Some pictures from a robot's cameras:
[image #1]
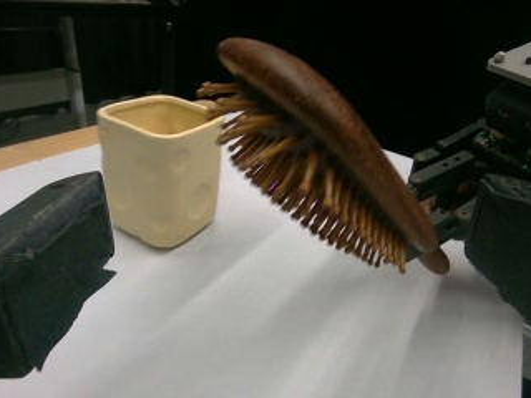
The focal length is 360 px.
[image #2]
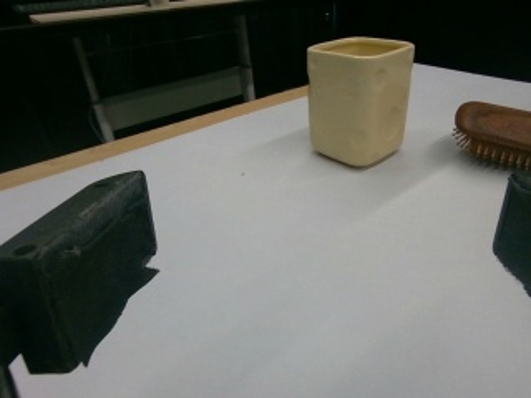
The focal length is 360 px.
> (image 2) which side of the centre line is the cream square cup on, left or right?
right
